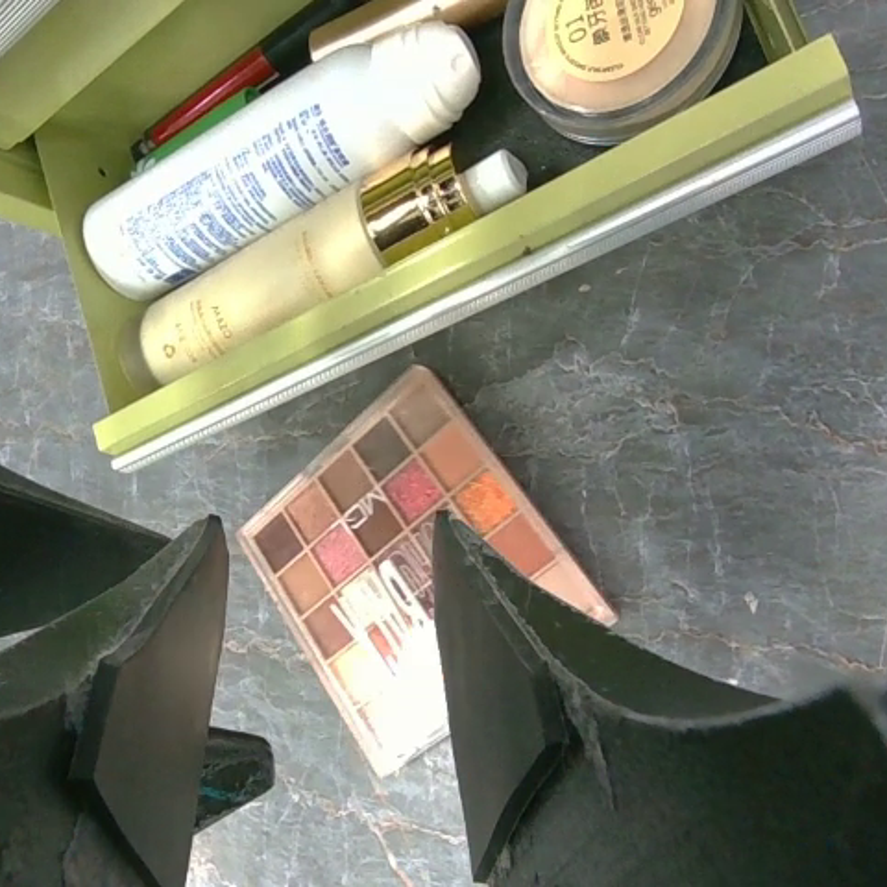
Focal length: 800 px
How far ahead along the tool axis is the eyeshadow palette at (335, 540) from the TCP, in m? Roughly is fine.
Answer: That'd be 0.08 metres.
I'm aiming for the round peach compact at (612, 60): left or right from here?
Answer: Right, no doubt.
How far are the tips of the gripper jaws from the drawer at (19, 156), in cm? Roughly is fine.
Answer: It measures 23 centimetres.
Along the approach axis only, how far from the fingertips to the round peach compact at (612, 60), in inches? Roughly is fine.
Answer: 6 inches forward.
